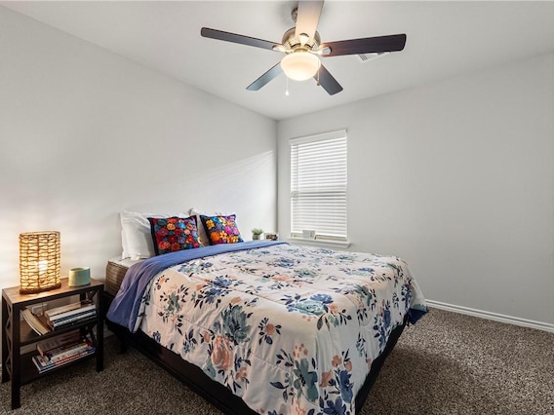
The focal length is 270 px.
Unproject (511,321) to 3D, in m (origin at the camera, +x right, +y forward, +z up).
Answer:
(2.34, 2.65, -1.14)

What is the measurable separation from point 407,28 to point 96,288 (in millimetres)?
3111

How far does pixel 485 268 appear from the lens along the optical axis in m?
2.79

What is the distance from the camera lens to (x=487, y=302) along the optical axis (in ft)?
9.14

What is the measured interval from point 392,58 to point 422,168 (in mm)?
1284

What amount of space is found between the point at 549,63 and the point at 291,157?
304 cm

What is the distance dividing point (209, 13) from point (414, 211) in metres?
2.90

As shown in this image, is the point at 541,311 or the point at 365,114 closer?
the point at 541,311

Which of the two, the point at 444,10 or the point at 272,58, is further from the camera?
the point at 272,58

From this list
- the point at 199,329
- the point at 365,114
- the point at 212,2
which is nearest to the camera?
the point at 199,329

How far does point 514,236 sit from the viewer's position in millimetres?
2647

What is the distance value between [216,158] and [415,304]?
9.05 feet

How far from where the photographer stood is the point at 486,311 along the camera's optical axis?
9.15ft

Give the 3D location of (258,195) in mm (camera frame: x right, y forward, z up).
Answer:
(-277, 4186, 189)

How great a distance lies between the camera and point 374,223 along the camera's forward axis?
3545mm

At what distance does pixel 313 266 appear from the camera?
2.02 metres

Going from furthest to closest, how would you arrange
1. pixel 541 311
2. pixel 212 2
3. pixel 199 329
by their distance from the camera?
pixel 541 311 → pixel 212 2 → pixel 199 329

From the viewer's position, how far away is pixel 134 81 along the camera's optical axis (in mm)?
2707

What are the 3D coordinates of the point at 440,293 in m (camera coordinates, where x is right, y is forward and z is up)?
(1.88, 3.06, -0.99)

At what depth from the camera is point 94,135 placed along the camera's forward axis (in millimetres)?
2420

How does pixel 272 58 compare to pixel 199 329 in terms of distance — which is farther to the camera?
pixel 272 58

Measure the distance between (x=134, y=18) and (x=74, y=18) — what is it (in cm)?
46

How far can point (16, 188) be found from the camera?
2013 mm
